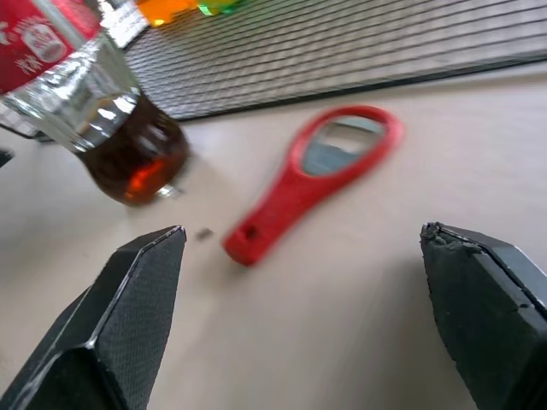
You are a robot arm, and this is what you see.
How far is the basket at pixel (342, 53) to pixel (439, 52)? Reply in plain English. Answer: From the basket at pixel (342, 53) to pixel (439, 52) it is 5.1 cm.
Is the separation between the basket at pixel (342, 53) and the camera under 40 cm? Write 1 for yes and 0 for no. Answer: 1
From the camera's point of view, which is nearer: pixel (338, 204) or pixel (154, 18)? Reply in plain English. Answer: Of pixel (338, 204) and pixel (154, 18), the one in front from the camera's view is pixel (338, 204).
Could you estimate how far pixel (282, 276) is from the camera? Reply in plain English. Answer: In camera coordinates, pixel (282, 276) has a depth of 11.6 cm.
Pixel (154, 18) to pixel (148, 300), how far? Reply in plain English. Answer: Taking depth into account, pixel (154, 18) and pixel (148, 300) are 39.5 cm apart.
